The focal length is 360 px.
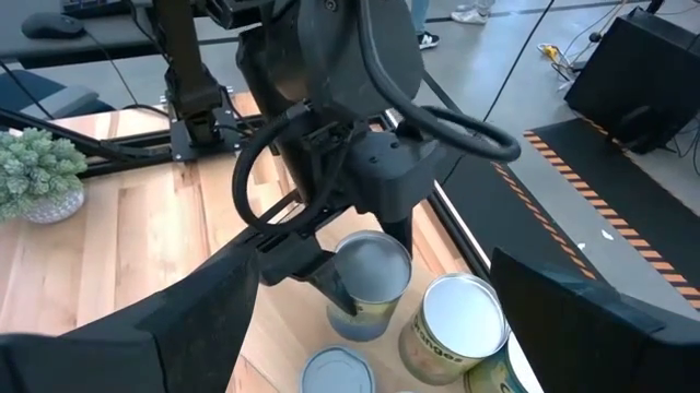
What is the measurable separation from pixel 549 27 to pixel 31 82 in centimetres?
361.8

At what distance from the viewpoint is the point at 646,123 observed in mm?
1979

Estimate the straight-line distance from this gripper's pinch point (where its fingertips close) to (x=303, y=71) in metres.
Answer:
0.104

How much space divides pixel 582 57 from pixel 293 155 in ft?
10.806

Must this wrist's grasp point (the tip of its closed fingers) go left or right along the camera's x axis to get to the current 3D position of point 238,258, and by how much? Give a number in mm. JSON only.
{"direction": "left", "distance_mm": 40}

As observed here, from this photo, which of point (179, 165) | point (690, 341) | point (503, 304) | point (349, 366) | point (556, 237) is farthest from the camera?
point (556, 237)

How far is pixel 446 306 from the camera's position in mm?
281

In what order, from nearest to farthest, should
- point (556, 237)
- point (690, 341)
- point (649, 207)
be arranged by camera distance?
1. point (690, 341)
2. point (556, 237)
3. point (649, 207)

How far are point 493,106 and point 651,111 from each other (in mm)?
818

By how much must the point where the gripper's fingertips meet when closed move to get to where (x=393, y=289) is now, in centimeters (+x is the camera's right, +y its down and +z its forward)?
(2.6, 5.5, 17.6)

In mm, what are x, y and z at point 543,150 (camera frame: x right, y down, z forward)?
(1148, -283, 2066)

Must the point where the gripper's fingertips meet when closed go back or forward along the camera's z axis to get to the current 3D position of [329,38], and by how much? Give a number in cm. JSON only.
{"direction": "forward", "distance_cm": 4.7}

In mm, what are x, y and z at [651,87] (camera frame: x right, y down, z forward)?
(1652, -601, 1905)

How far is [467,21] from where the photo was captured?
3079 millimetres

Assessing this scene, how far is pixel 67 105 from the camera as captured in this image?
3.682 feet

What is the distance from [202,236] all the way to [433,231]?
0.389 m

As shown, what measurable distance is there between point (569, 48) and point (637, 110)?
117.2 centimetres

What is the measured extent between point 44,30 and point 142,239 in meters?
0.601

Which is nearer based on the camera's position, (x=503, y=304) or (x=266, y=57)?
(x=503, y=304)

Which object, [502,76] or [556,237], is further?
[502,76]

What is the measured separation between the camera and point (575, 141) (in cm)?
213.1

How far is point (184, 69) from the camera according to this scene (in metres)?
0.530

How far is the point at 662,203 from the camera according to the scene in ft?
6.092

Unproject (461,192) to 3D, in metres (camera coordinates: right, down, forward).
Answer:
(0.582, -0.029, 1.813)

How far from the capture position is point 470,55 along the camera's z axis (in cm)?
272.2

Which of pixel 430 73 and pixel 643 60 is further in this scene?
pixel 430 73

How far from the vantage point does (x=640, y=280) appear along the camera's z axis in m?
1.566
